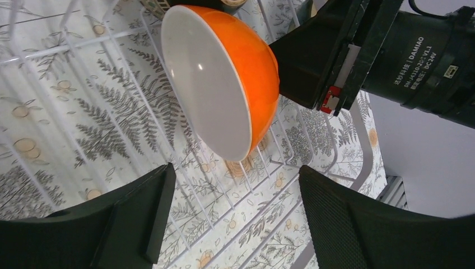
The dish rack at (274, 152) sits 0.186m from the gripper's fingertips.
To be level with the orange bowl at (241, 89), the gripper must still advance 0.026m.
In the left-right direction, the orange bowl at (241, 89) is displaced from the claw by 0.004m to the right.
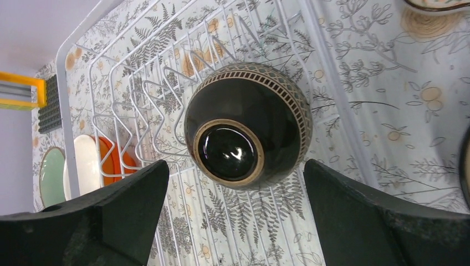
The dark patterned bowl at (249, 119) sits 0.033m from the gripper's fingertips.
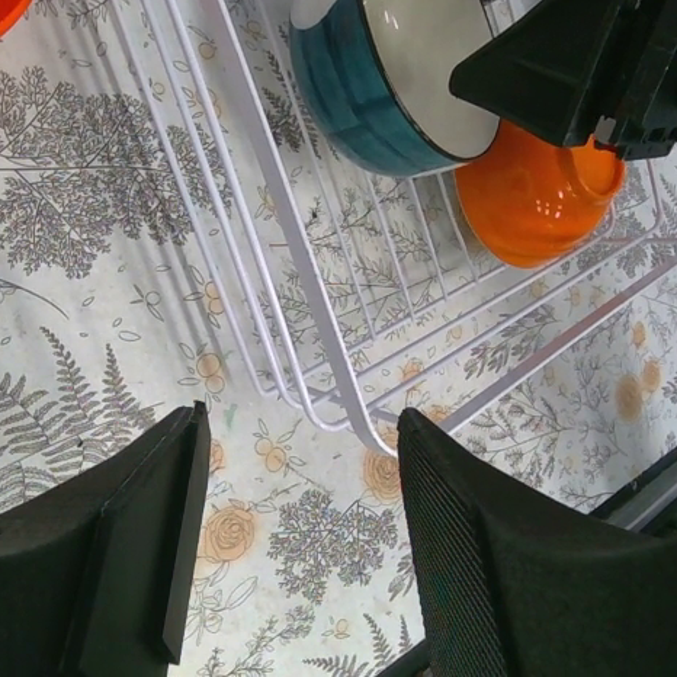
The teal blue bowl at (388, 96) sits 0.151m from the gripper's fingertips.
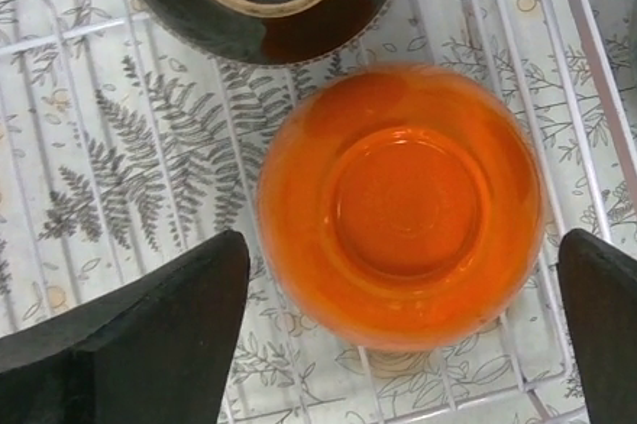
The dish rack at (26, 146) sits 0.218m from the gripper's fingertips.
